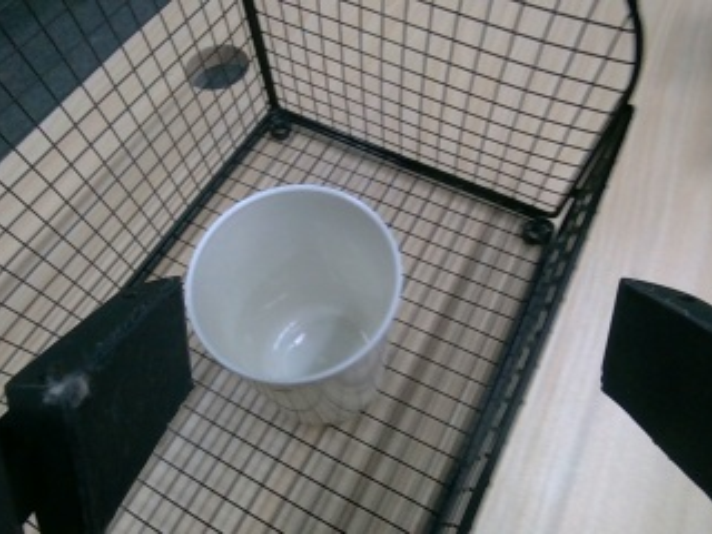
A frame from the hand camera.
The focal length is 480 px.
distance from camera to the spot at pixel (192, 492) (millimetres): 231
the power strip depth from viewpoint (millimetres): not found
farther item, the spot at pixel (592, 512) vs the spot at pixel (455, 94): spot at pixel (455, 94)
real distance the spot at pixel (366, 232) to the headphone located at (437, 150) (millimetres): headphone not found
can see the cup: yes
